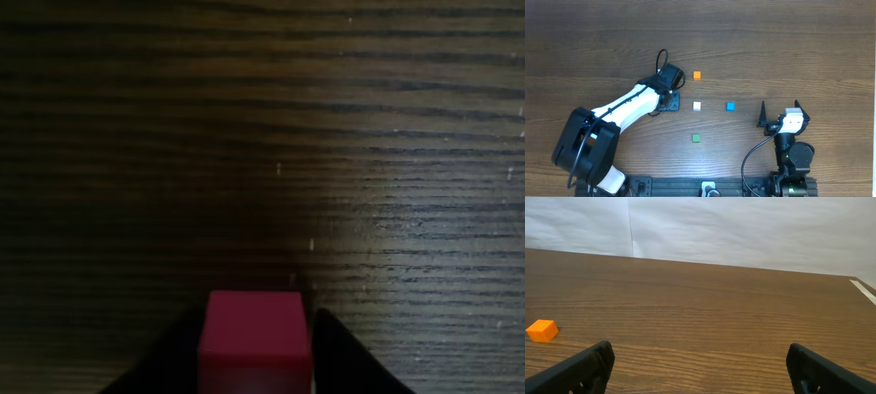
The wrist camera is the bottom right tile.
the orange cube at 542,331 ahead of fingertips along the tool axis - 14.7 centimeters
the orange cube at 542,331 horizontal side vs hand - left
